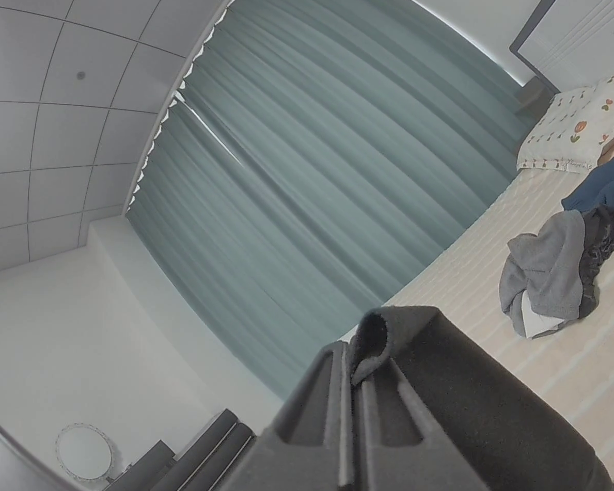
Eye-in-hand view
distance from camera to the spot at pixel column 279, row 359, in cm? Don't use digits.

two hundred forty-nine centimetres

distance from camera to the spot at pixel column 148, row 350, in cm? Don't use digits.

two hundred forty-eight centimetres

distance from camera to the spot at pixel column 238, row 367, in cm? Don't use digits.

two hundred sixty-six centimetres

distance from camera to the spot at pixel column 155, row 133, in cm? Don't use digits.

two hundred thirty-nine centimetres

